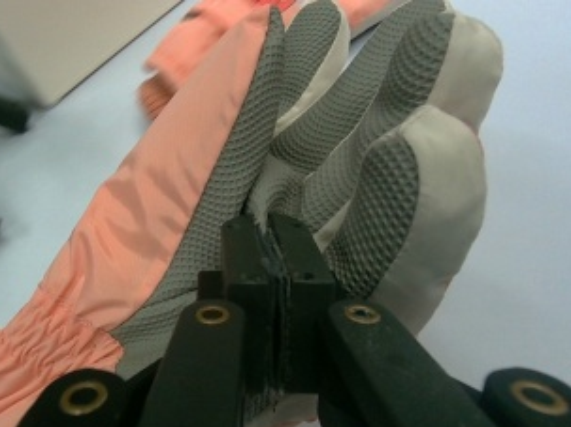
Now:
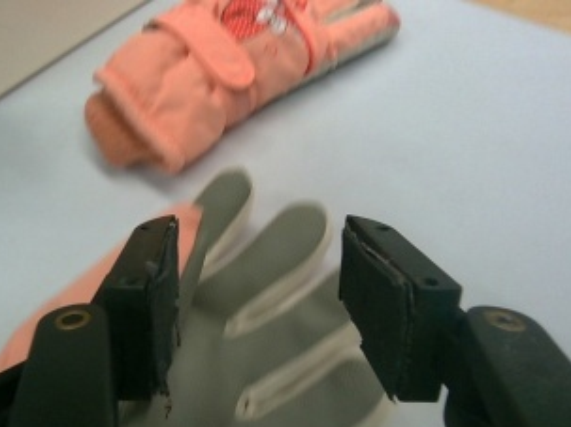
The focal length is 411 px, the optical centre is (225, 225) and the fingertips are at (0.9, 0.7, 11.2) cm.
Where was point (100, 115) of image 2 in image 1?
[154, 96]
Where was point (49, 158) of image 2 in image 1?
[110, 142]
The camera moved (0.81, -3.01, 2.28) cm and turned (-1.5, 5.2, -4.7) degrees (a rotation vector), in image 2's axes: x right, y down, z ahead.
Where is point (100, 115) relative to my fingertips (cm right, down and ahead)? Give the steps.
In image 1: (154, 96)
Lens distortion: small
Without the rotation = (154, 96) rotated by (1.5, -5.2, 4.7) degrees = (126, 74)
Parallax in y = 74 - 115 = -41 px
Pixels from centre = 74 - 225 = -151 px
Depth = (focal length * move down - pixels from centre * move ahead) / parallax = (411 * (-3.01) - (-151) * 2.28) / (-41) = (-1237.11 - (-344.28)) / (-41) = -892.83 / (-41) = 21.8 cm
Right of the camera = (x - centre x) * depth / focal length = (100 - 225) * 21.8 / 411 = -6.6 cm
Down from the camera = (y - centre y) * depth / focal length = (115 - 225) * 21.8 / 411 = -5.8 cm
From the fingertips = (right, down, depth) - fingertips = (-6.6, -5.8, 21.8) - (0.9, 0.7, 11.2) = (-7.5, -6.5, 10.6) cm
Between the fingers? no
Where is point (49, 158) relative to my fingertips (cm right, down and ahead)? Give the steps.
In image 1: (110, 142)
Lens distortion: small
Without the rotation = (110, 142) rotated by (1.5, -5.2, 4.7) degrees = (76, 117)
Parallax in y = 117 - 158 = -41 px
Pixels from centre = 117 - 225 = -108 px
Depth = (focal length * move down - pixels from centre * move ahead) / parallax = (411 * (-3.01) - (-108) * 2.28) / (-41) = (-1237.11 - (-246.24)) / (-41) = -990.87 / (-41) = 24.2 cm
Right of the camera = (x - centre x) * depth / focal length = (49 - 225) * 24.2 / 411 = -10.4 cm
Down from the camera = (y - centre y) * depth / focal length = (158 - 225) * 24.2 / 411 = -3.9 cm
From the fingertips = (right, down, depth) - fingertips = (-10.4, -3.9, 24.2) - (0.9, 0.7, 11.2) = (-11.3, -4.6, 13.0) cm
Between the fingers? no
